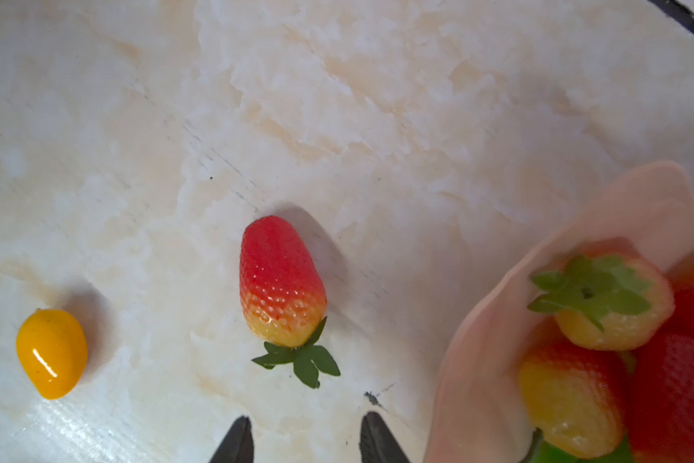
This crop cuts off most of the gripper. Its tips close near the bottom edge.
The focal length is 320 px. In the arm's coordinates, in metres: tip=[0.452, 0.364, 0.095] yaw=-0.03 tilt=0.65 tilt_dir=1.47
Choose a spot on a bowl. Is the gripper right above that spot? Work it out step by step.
Bowl: pixel (686, 232)
Spot straight below the gripper: (302, 384)
Error right in the image ≈ 0.167 m
Error up in the image ≈ 0.068 m
Image right, in the arm's axes = (cos(yaw), sin(yaw)) = (cos(-0.03), sin(-0.03)) = (1.000, -0.030)
Image up, in the arm's axes = (-sin(yaw), cos(yaw)) = (0.030, 1.000)
Move = error right · image right + error up · image up = 0.167 · (1.000, -0.030) + 0.068 · (0.030, 1.000) = (0.169, 0.063) m
Target = tip + move = (0.452, 0.364) + (0.169, 0.063) = (0.621, 0.427) m
Distance to move = √(0.169² + 0.063²) = 0.180 m
Lined up (within 0.02 m)? 0.180 ≥ 0.02, so no
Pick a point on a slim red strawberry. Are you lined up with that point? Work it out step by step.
Slim red strawberry: pixel (282, 292)
Spot straight below the gripper: (302, 384)
Error right in the image ≈ -0.011 m
Error up in the image ≈ 0.044 m
Image right, in the arm's axes = (cos(yaw), sin(yaw)) = (cos(-0.03), sin(-0.03)) = (1.000, -0.030)
Image up, in the arm's axes = (-sin(yaw), cos(yaw)) = (0.030, 1.000)
Move = error right · image right + error up · image up = -0.011 · (1.000, -0.030) + 0.044 · (0.030, 1.000) = (-0.010, 0.044) m
Target = tip + move = (0.452, 0.364) + (-0.010, 0.044) = (0.442, 0.408) m
Distance to move = √((-0.010)² + 0.044²) = 0.045 m
Lined up (within 0.02 m)? 0.045 ≥ 0.02, so no
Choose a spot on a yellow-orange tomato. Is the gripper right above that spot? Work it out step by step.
Yellow-orange tomato: pixel (51, 336)
Spot straight below the gripper: (302, 384)
Error right in the image ≈ -0.117 m
Error up in the image ≈ 0.024 m
Image right, in the arm's axes = (cos(yaw), sin(yaw)) = (cos(-0.03), sin(-0.03)) = (1.000, -0.030)
Image up, in the arm's axes = (-sin(yaw), cos(yaw)) = (0.030, 1.000)
Move = error right · image right + error up · image up = -0.117 · (1.000, -0.030) + 0.024 · (0.030, 1.000) = (-0.116, 0.028) m
Target = tip + move = (0.452, 0.364) + (-0.116, 0.028) = (0.336, 0.392) m
Distance to move = √((-0.116)² + 0.028²) = 0.119 m
Lined up (within 0.02 m)? 0.119 ≥ 0.02, so no
